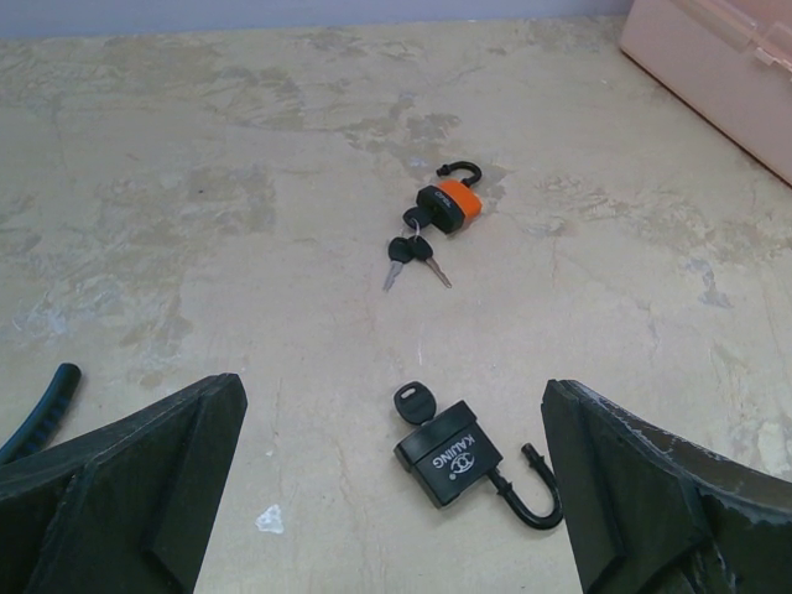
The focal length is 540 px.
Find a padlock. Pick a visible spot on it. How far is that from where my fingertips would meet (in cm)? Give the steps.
Where the fingertips would meet: pixel (392, 387), depth ~ 14.8 cm
Padlock: pixel (446, 207), depth ~ 46.1 cm
Ahead = object depth - fingertip depth = 46.1 - 14.8 = 31.3 cm
Right of the fingertips ~ 3.1 cm
Down from the fingertips ~ -10.4 cm
Straight-line distance = sqrt(ahead**2 + right**2 + down**2) = sqrt(31.3**2 + 3.1**2 + (-10.4)**2) = 33.1 cm
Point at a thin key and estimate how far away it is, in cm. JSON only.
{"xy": [421, 248], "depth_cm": 45.3}
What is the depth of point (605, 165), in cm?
56.6
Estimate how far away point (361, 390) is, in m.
0.384
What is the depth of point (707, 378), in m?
0.436
